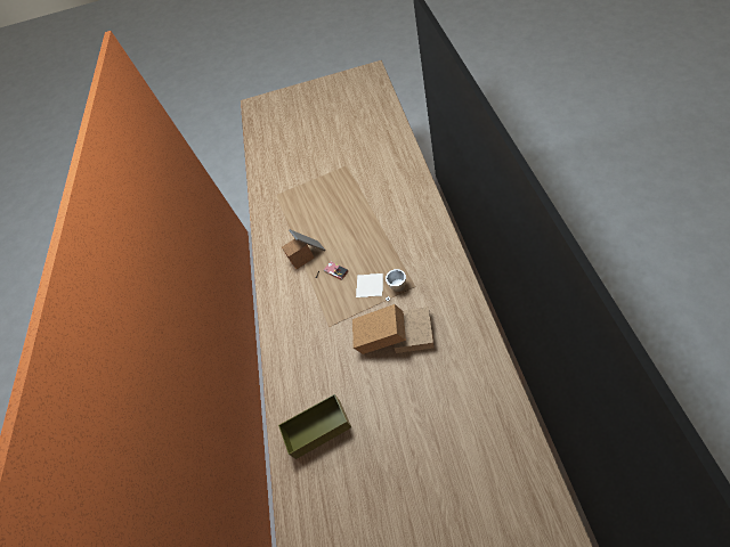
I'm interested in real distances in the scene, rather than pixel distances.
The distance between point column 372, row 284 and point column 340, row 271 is 10 cm.
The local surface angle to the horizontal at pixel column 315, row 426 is 0°.
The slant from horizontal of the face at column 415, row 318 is 0°.
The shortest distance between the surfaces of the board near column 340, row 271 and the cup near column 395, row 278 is 13 cm.
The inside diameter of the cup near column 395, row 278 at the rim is 5 cm.
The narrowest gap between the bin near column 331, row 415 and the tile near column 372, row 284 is 27 cm.
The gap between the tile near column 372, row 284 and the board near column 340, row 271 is 3 cm.
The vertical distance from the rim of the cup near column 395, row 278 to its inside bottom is 3 cm.
